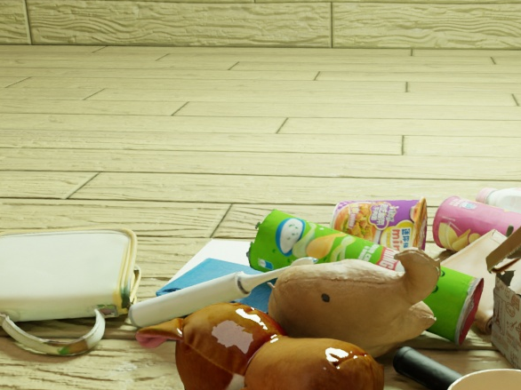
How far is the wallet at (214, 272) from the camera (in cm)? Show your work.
Edge pixels: (156, 292), (268, 310)
Real size across the view ~ 12.0 cm
Size in the image = sqrt((268 - 156)**2 + (310 - 292)**2) = 113 px
Focal length ~ 820 px
Distance from the camera = focal length * real size / size in the image = 820 * 12.0 / 113 = 87.1 cm
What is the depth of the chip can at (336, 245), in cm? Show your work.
Edge pixels: (257, 236), (475, 314)
Real size across the view ~ 23.6 cm
Size in the image = sqrt((475 - 257)**2 + (314 - 236)**2) = 232 px
Distance from the camera = focal length * real size / size in the image = 820 * 23.6 / 232 = 83.4 cm
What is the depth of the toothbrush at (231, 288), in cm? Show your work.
Edge pixels: (127, 319), (314, 262)
Real size across the view ~ 18.8 cm
Size in the image = sqrt((314 - 127)**2 + (319 - 262)**2) = 195 px
Distance from the camera = focal length * real size / size in the image = 820 * 18.8 / 195 = 79.1 cm
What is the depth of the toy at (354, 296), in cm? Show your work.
Edge pixels: (268, 302), (436, 286)
Real size across the view ~ 14.3 cm
Size in the image = sqrt((436 - 268)**2 + (302 - 286)**2) = 169 px
Distance from the camera = focal length * real size / size in the image = 820 * 14.3 / 169 = 69.4 cm
